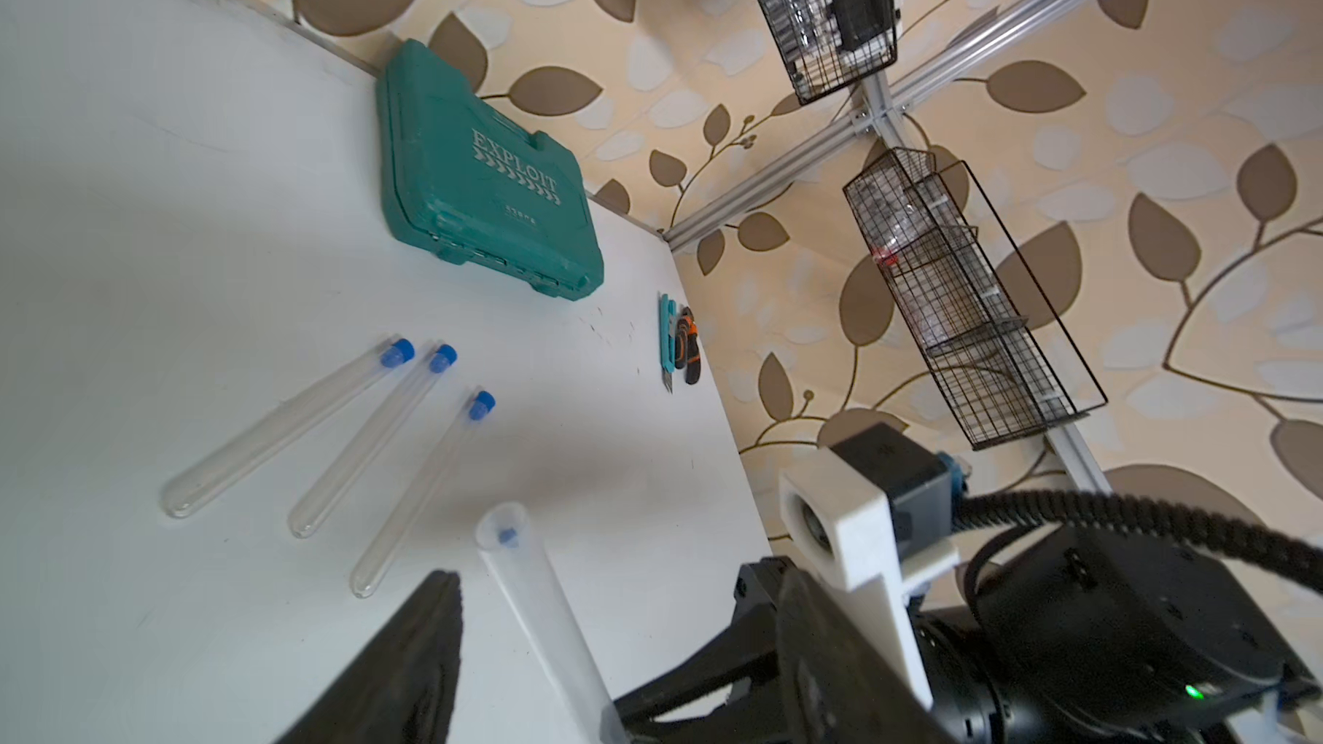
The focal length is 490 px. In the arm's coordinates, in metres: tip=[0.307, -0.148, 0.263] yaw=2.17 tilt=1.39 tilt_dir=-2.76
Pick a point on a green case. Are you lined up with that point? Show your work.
Green case: pixel (485, 197)
Going straight down, the gripper lands at: (159, 743)
Offset right in the image ≈ 0.017 m
Offset up in the image ≈ 0.357 m
Image right, in the arm's axes = (cos(yaw), sin(yaw)) = (cos(2.17), sin(2.17)) = (-0.564, 0.826)
Image up, in the arm's axes = (-sin(yaw), cos(yaw)) = (-0.826, -0.564)
Move = offset right * image right + offset up * image up = 0.017 * (-0.564, 0.826) + 0.357 * (-0.826, -0.564) = (-0.304, -0.187) m
New position = tip + move = (0.307, -0.148) + (-0.304, -0.187) = (0.003, -0.335) m
Length of the move = sqrt((-0.304)^2 + (-0.187)^2) = 0.357 m
Lined up (within 0.02 m)? 0.357 >= 0.02, so no
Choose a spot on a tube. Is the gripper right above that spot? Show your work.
Tube: pixel (212, 476)
Going straight down, the gripper lands at: (159, 743)
Offset right in the image ≈ -0.037 m (as if seen from straight overhead; perspective puts the point's pixel right of the landing spot)
Offset up in the image ≈ 0.097 m
Image right, in the arm's axes = (cos(yaw), sin(yaw)) = (cos(2.17), sin(2.17)) = (-0.564, 0.826)
Image up, in the arm's axes = (-sin(yaw), cos(yaw)) = (-0.826, -0.564)
Move = offset right * image right + offset up * image up = -0.037 * (-0.564, 0.826) + 0.097 * (-0.826, -0.564) = (-0.059, -0.085) m
New position = tip + move = (0.307, -0.148) + (-0.059, -0.085) = (0.248, -0.233) m
Length of the move = sqrt((-0.059)^2 + (-0.085)^2) = 0.103 m
Lined up (within 0.02 m)? 0.103 >= 0.02, so no
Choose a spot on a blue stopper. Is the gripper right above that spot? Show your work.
Blue stopper: pixel (397, 354)
Going straight down, the gripper lands at: (159, 743)
Offset right in the image ≈ 0.019 m
Offset up in the image ≈ 0.207 m
Image right, in the arm's axes = (cos(yaw), sin(yaw)) = (cos(2.17), sin(2.17)) = (-0.564, 0.826)
Image up, in the arm's axes = (-sin(yaw), cos(yaw)) = (-0.826, -0.564)
Move = offset right * image right + offset up * image up = 0.019 * (-0.564, 0.826) + 0.207 * (-0.826, -0.564) = (-0.182, -0.101) m
New position = tip + move = (0.307, -0.148) + (-0.182, -0.101) = (0.125, -0.249) m
Length of the move = sqrt((-0.182)^2 + (-0.101)^2) = 0.208 m
Lined up (within 0.02 m)? 0.208 >= 0.02, so no
